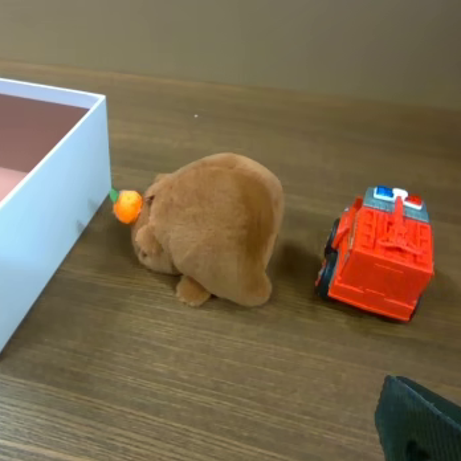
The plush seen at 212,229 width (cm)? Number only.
10.2
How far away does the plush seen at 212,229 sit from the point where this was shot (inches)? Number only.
10.4
